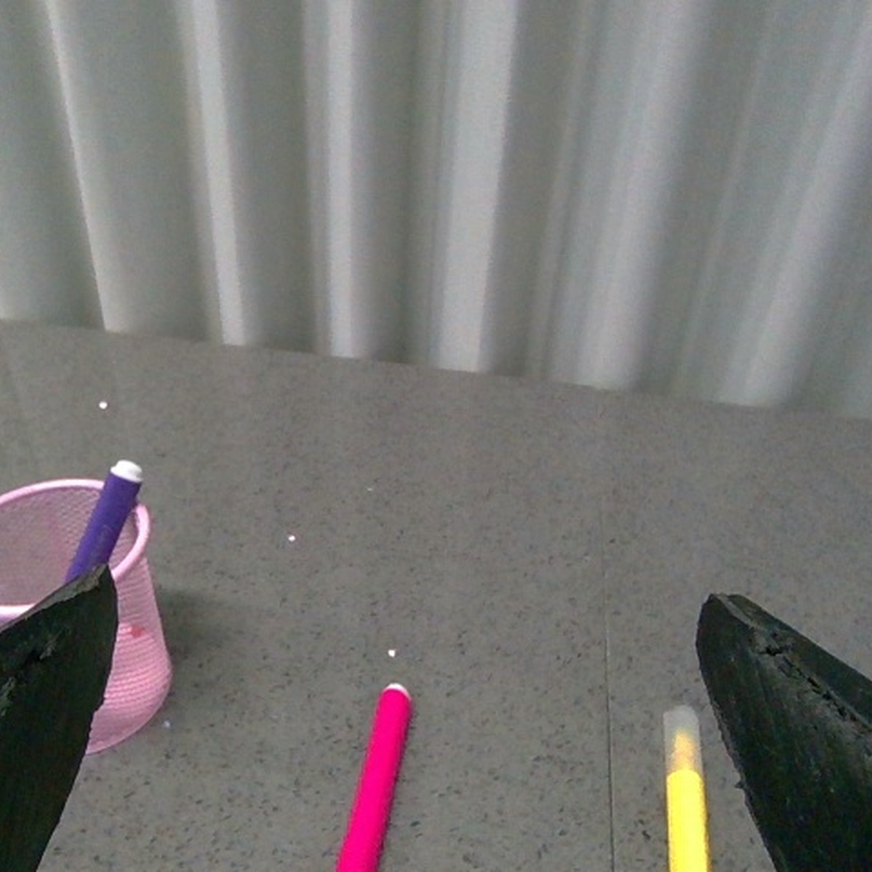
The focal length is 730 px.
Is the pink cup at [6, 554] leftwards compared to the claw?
Yes
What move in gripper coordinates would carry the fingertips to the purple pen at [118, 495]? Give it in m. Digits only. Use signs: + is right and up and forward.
(-0.106, -0.101, 0.177)
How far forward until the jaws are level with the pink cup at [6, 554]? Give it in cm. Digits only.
19.1
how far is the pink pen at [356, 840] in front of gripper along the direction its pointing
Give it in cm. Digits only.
9.2
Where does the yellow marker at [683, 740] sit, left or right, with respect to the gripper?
right
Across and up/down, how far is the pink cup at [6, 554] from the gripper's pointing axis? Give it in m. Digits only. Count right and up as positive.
(-0.171, -0.145)
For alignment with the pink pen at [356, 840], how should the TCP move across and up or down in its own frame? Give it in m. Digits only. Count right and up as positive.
(-0.006, -0.209)
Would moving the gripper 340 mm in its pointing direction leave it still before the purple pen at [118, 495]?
No
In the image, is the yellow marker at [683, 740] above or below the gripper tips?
Below
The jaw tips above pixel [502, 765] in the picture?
Yes
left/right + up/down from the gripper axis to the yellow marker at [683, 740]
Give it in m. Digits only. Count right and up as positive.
(0.143, -0.209)
